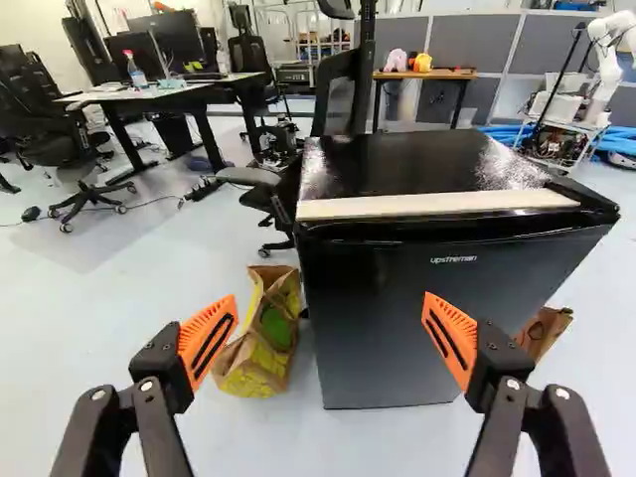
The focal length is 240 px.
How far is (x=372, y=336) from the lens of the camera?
0.499 metres

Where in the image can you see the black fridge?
(383,332)

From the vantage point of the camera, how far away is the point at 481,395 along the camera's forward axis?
0.112m

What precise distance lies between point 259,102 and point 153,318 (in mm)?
2397

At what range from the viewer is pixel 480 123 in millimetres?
2740

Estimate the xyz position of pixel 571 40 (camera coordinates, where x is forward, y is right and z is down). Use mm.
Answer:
(2018, 2229, -1920)

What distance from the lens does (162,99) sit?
133.9 cm

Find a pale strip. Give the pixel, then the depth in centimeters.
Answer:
(436, 205), 34.7 centimeters

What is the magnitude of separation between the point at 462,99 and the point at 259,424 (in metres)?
3.160

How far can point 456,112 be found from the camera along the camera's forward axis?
2.514 meters

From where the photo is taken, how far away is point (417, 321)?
18.33 inches

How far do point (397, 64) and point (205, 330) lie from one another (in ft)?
9.818

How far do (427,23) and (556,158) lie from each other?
1.776 meters

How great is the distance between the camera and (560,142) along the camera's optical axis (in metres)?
2.005

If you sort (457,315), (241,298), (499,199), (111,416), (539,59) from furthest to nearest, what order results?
(539,59)
(241,298)
(499,199)
(457,315)
(111,416)

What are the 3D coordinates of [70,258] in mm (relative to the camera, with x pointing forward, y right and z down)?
(1534, -1731, 63)

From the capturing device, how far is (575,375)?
87.2cm

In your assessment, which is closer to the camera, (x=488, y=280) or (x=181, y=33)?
(x=488, y=280)

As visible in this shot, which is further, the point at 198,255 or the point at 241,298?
the point at 198,255
